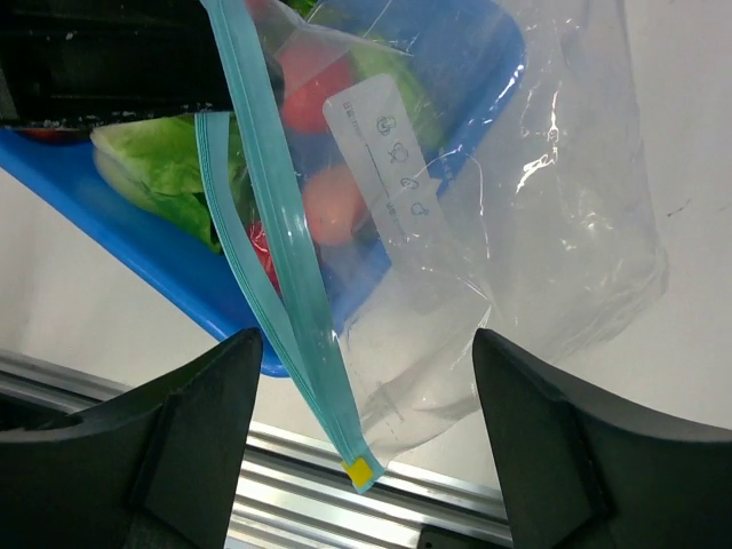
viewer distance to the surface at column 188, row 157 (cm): 36.3
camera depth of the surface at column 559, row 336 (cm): 42.3
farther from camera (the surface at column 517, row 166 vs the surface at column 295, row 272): surface at column 517, row 166
